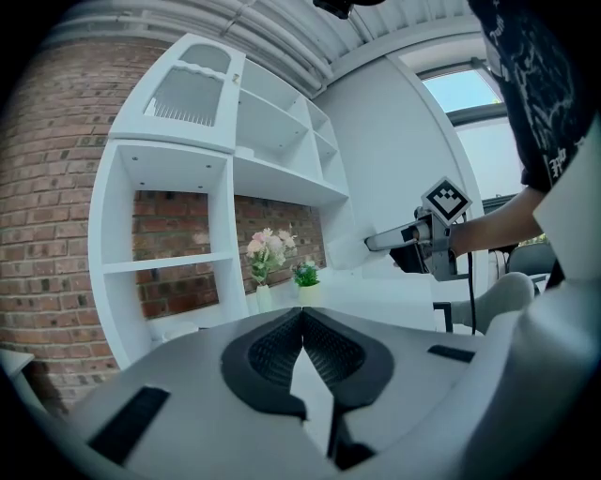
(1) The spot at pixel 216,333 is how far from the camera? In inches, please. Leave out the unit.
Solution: 2.6
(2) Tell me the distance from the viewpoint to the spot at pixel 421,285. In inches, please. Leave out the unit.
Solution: 20.2
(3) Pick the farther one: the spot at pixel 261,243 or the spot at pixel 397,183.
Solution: spot at pixel 397,183
